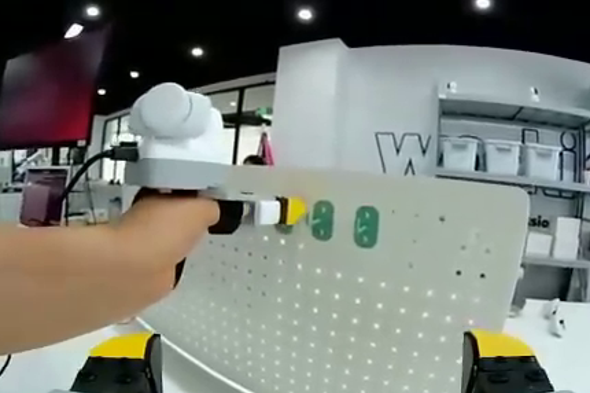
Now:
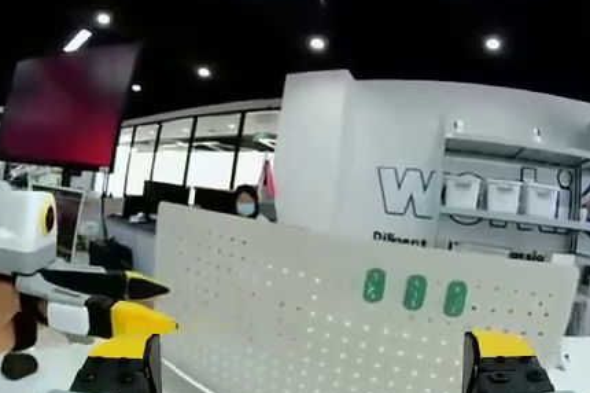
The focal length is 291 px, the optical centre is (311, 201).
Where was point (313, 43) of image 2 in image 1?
[301, 14]
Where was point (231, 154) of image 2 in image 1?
[231, 131]
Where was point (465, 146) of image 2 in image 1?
[462, 107]
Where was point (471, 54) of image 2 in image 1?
[465, 15]
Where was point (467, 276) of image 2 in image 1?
[379, 200]
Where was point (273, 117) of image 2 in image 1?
[271, 91]
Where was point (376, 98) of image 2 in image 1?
[371, 65]
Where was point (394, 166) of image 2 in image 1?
[392, 132]
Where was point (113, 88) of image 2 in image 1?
[86, 70]
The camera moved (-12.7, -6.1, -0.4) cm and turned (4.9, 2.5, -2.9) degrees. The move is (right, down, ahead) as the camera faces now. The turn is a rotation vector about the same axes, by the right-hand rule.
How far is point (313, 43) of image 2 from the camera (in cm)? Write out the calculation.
Same point in image 1: (301, 14)
Lens distortion: too large to triangulate
Estimated depth ≈ 241.5 cm
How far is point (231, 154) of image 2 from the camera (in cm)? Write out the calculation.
Same point in image 1: (231, 131)
Lens distortion: small
With the camera's turn undone = (231, 131) rotated by (-4.9, -2.5, 2.9) degrees = (222, 152)
Shift in x = 222 − 231 = -9 px, too small to triangulate
Estimated depth ≈ 413.5 cm
